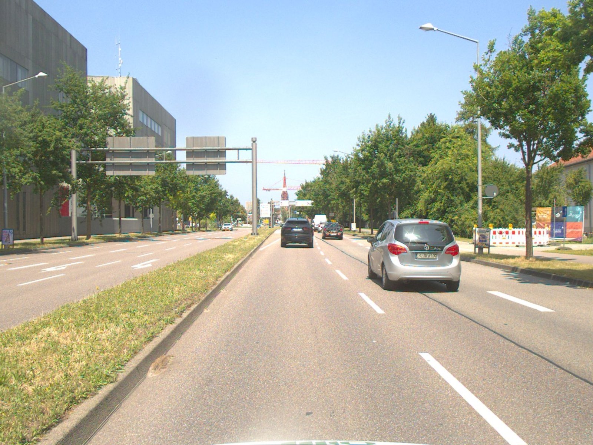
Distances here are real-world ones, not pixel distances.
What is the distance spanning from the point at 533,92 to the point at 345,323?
1589 centimetres

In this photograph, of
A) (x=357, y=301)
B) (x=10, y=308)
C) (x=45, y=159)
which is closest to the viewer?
(x=10, y=308)

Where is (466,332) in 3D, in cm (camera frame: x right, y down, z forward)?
(239, 147, 842)

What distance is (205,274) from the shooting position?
14.1 metres

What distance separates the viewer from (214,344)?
7.35 metres

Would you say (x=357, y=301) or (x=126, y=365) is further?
(x=357, y=301)

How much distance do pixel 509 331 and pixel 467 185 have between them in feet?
185

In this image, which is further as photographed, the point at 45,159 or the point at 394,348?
the point at 45,159

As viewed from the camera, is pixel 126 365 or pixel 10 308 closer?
pixel 126 365

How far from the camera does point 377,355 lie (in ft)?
22.7

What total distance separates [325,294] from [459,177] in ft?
174

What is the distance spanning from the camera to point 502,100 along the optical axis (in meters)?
22.6

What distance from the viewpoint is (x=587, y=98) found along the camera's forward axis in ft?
71.0

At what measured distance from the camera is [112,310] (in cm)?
819

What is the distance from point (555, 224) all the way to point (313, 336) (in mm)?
43169

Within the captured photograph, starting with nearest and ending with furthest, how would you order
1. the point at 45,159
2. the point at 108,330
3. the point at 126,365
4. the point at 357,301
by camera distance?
1. the point at 126,365
2. the point at 108,330
3. the point at 357,301
4. the point at 45,159

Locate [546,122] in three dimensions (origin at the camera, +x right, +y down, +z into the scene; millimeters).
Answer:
(9206, -3517, 22065)

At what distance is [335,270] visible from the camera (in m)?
18.6

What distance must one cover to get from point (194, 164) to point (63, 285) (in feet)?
117

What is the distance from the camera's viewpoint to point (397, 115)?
51698mm

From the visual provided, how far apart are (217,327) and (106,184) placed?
5633 cm

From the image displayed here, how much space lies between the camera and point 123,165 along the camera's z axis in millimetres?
49179

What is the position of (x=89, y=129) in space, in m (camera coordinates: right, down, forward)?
(-16.87, -7.20, 48.83)
